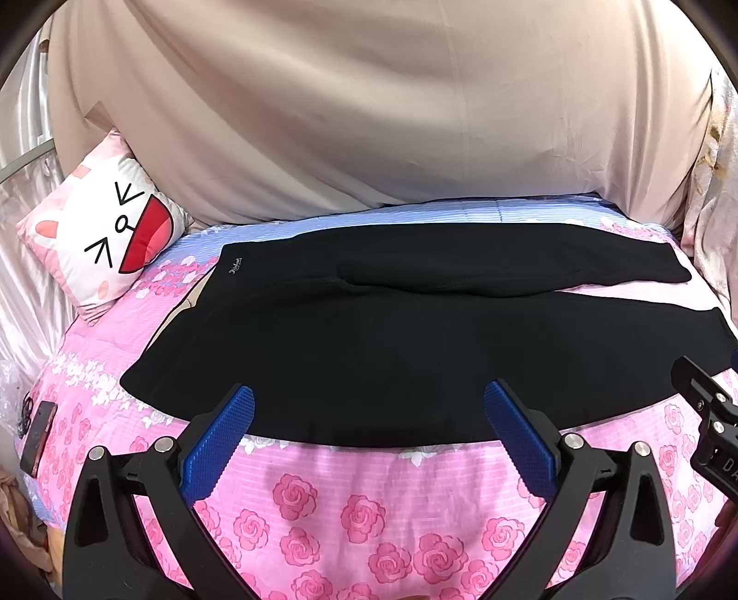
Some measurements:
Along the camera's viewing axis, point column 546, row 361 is 9.5 in out.
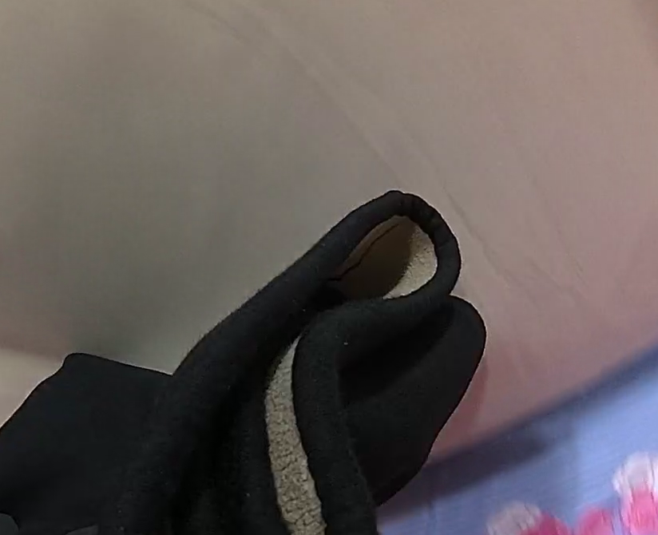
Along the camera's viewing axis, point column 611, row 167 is 8.3 in out.
